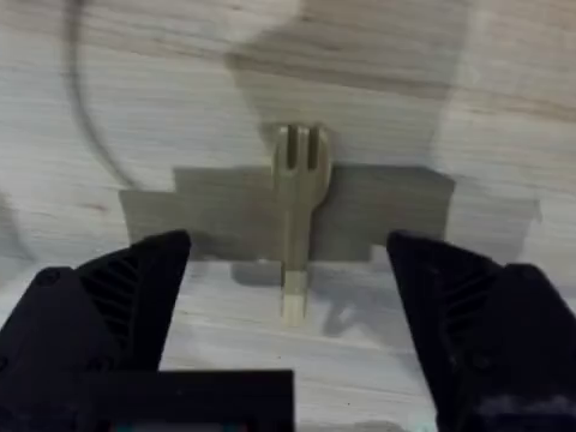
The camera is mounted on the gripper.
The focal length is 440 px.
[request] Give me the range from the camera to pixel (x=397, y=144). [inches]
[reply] 7.2 in
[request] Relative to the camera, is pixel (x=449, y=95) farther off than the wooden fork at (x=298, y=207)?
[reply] No
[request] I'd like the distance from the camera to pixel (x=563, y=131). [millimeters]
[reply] 176 mm
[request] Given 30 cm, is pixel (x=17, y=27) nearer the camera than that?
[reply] Yes
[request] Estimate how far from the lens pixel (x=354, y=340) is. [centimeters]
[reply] 24.9 cm
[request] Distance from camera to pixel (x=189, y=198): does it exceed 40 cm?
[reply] No
